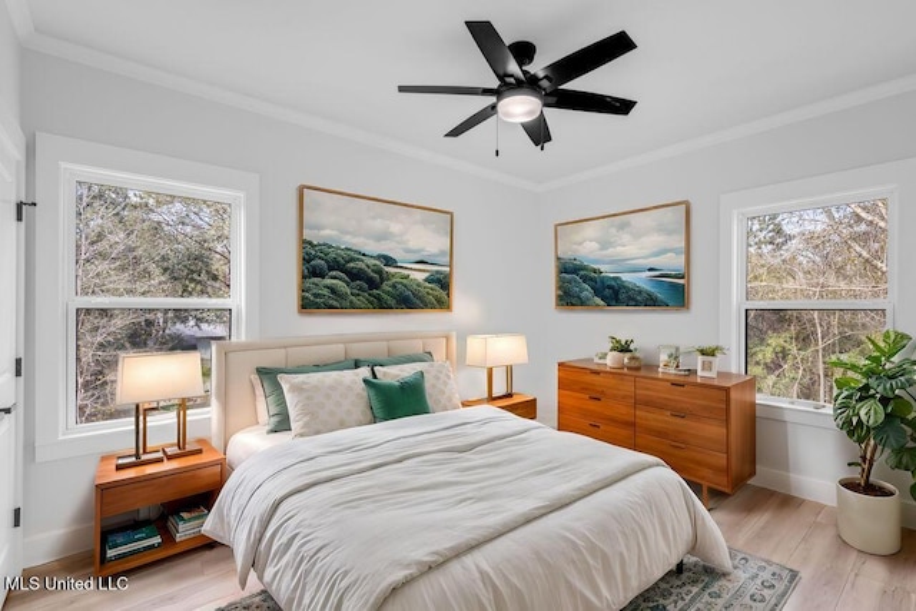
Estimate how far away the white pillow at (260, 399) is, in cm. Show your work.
Opposite edges: (256, 373), (263, 425)
Real size: about 32.8 cm
Size in the image = sqrt((263 - 256)^2 + (425 - 373)^2) = 52 px
Focal length: about 460 px
Distance = focal length * real size / size in the image = 460 * 32.8 / 52 = 290.2 cm
